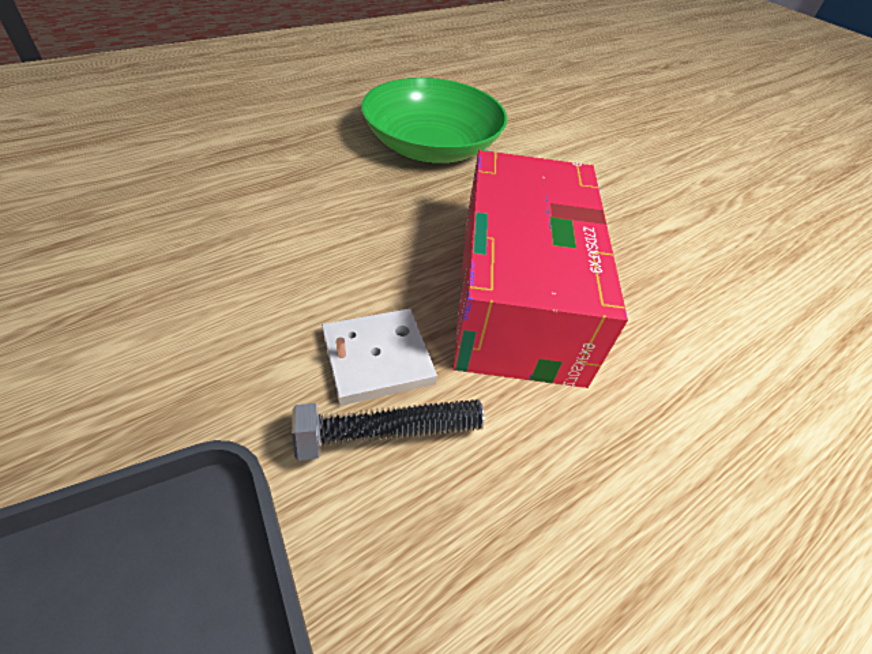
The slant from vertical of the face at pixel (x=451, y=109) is 48 deg.
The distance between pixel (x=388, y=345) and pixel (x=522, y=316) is 9.8 cm.
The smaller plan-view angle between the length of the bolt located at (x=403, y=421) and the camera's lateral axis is 9 deg.
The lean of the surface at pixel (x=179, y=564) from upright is 90 deg.
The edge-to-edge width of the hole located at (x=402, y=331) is 1.0 cm.
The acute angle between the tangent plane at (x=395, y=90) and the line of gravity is 27 deg.
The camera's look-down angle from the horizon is 49 deg.
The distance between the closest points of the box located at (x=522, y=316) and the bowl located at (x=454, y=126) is 6.3 cm.
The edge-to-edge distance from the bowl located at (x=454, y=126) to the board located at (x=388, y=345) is 18.6 cm.
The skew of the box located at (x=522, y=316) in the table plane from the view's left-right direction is 85 deg.
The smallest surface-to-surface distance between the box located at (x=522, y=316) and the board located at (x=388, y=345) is 1.5 cm.
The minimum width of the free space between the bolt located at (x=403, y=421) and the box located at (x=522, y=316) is 3.3 cm.
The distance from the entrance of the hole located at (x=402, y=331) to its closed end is 0.8 cm.
